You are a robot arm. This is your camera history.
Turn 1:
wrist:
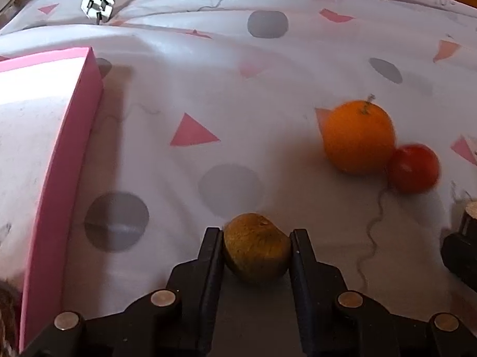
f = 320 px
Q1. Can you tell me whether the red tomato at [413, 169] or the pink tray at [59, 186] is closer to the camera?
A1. The pink tray

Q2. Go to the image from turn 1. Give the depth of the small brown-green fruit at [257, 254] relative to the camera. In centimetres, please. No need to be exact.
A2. 10 cm

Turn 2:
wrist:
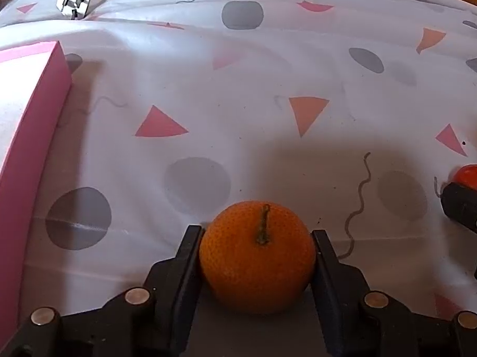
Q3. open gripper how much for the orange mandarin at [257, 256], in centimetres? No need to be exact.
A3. 4 cm

